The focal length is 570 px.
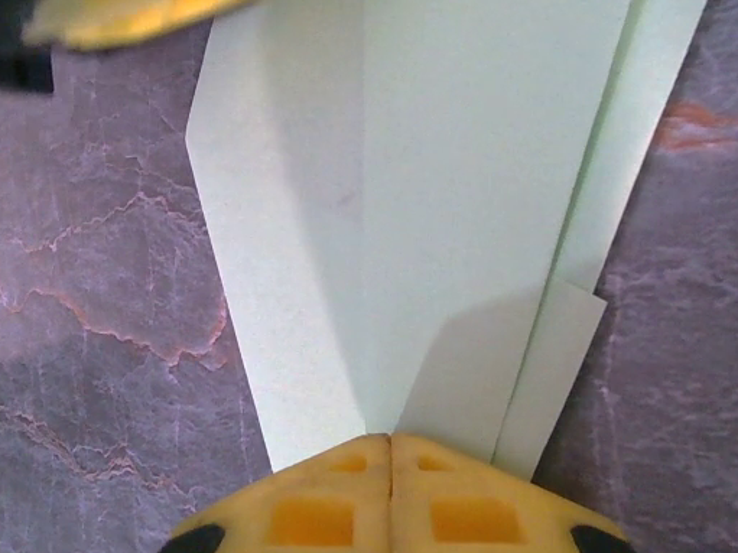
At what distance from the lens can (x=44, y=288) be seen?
0.178m

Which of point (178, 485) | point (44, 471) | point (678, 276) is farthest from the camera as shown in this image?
point (44, 471)

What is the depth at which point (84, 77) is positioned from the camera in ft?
0.532

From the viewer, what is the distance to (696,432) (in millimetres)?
68

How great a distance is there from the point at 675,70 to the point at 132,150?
0.417ft

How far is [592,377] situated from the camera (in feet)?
0.250

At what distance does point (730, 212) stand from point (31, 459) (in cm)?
20.2

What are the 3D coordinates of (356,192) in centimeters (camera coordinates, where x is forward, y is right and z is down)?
(10.2, -0.2, -1.5)

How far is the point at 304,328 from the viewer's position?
0.110 meters

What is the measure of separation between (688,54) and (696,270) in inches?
1.07

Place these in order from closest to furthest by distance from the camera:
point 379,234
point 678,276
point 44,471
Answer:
point 678,276, point 379,234, point 44,471

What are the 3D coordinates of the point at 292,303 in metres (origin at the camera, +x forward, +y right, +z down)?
(0.112, -0.015, 0.005)

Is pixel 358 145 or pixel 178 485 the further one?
pixel 178 485

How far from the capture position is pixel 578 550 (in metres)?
0.059

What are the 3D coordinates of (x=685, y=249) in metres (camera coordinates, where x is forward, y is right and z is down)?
(0.069, 0.040, -0.003)

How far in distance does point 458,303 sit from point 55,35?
0.230 ft

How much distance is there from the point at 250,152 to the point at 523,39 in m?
0.062

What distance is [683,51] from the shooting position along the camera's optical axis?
68 mm

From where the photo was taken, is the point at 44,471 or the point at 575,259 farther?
the point at 44,471

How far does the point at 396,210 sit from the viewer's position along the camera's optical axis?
3.80 inches

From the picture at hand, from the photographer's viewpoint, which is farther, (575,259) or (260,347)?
(260,347)

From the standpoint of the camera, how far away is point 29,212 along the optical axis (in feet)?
0.606

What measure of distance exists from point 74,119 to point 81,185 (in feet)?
0.067
